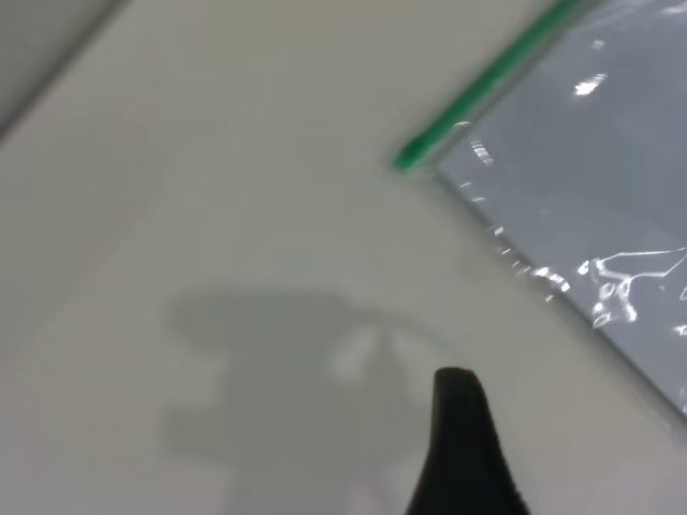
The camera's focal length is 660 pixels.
please estimate depth for pixel x=319, y=20
Roughly is fine. Spell it out. Answer: fifteen inches
Is the bag at x=601, y=193 less than 10 inches from the camera? Return a boolean. Answer: false
What's the depth of pixel x=400, y=46 in this frame? Roughly is fine. Spell it out. Answer: fifteen inches
Give me the range from the camera to pixel x=234, y=309. Roughly is fine. Spell it out. Answer: fourteen inches
Say the depth of pixel x=361, y=466. Roughly is fine. Spell it out. Answer: fourteen inches
Depth to pixel x=8, y=433, please. Roughly is fine. Spell it out. Answer: fourteen inches
Give the depth of pixel x=43, y=483 relative to the camera. Roughly is fine. Spell it out. Answer: fourteen inches
